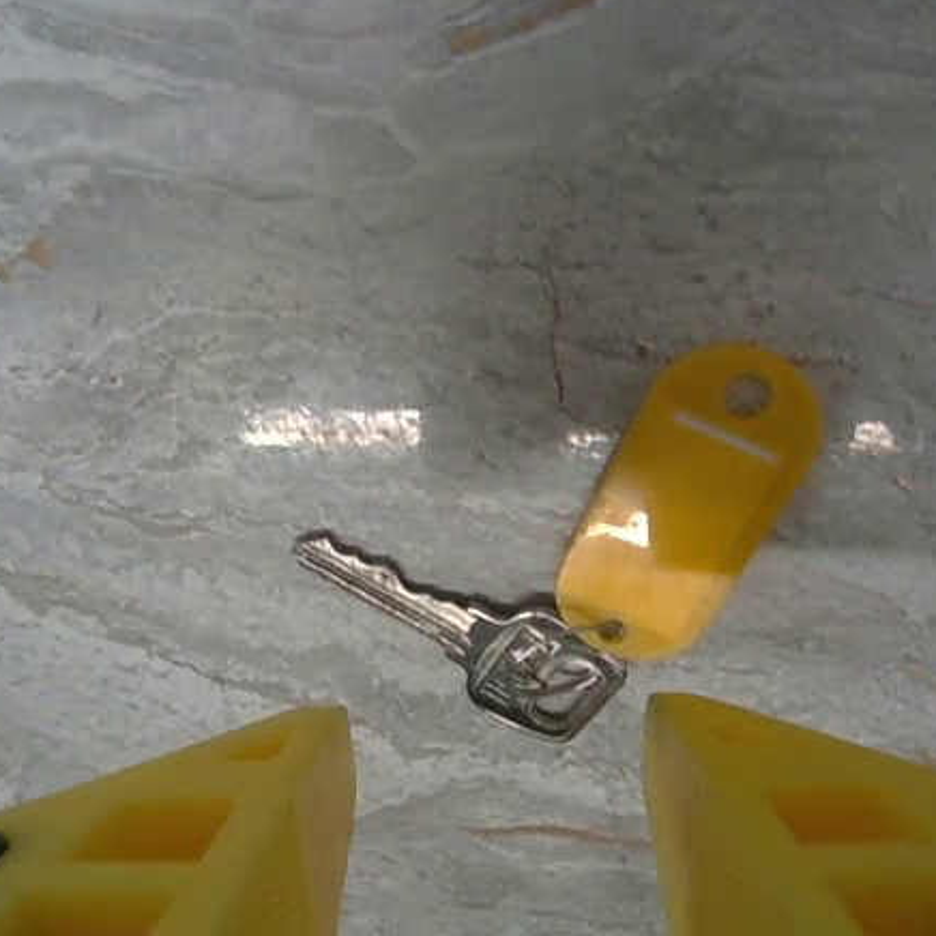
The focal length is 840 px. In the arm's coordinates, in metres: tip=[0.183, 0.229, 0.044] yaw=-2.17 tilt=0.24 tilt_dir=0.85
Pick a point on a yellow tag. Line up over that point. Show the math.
Yellow tag: pixel (722, 443)
Spot straight below the gripper: (544, 588)
Error right in the picture ~ 0.022 m
Error up in the picture ~ 0.024 m
Picture right, in the arm's axes = (cos(yaw), sin(yaw)) = (cos(-2.17), sin(-2.17)) = (-0.564, -0.826)
Picture up, in the arm's axes = (-sin(yaw), cos(yaw)) = (0.826, -0.564)
Move = error right * picture right + error up * picture up = 0.022 * (-0.564, -0.826) + 0.024 * (0.826, -0.564) = (0.007, -0.032) m
New position = tip + move = (0.183, 0.229) + (0.007, -0.032) = (0.190, 0.197) m
Length of the move = sqrt(0.007**2 + (-0.032)**2) = 0.033 m
Lined up before the move (within 0.02 m)? 0.033 >= 0.02, so no
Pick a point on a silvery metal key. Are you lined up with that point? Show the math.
Silvery metal key: pixel (531, 668)
Spot straight below the gripper: (544, 588)
Error right in the picture ~ -0.002 m
Error up in the picture ~ -0.017 m
Picture right, in the arm's axes = (cos(yaw), sin(yaw)) = (cos(-2.17), sin(-2.17)) = (-0.564, -0.826)
Picture up, in the arm's axes = (-sin(yaw), cos(yaw)) = (0.826, -0.564)
Move = error right * picture right + error up * picture up = -0.002 * (-0.564, -0.826) + (-0.017) * (0.826, -0.564) = (-0.013, 0.011) m
New position = tip + move = (0.183, 0.229) + (-0.013, 0.011) = (0.170, 0.240) m
Length of the move = sqrt((-0.013)**2 + 0.011**2) = 0.017 m
Lined up (within 0.02 m)? 0.017 < 0.02, so yes
